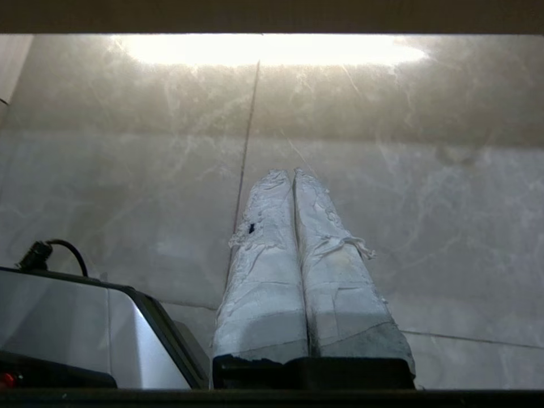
Of point (343,96) and point (499,258), the one farther from the camera is point (343,96).
A string stretched from point (499,258) to point (26,276) would measure 689 mm.
The depth of point (85,191) is 706 mm.
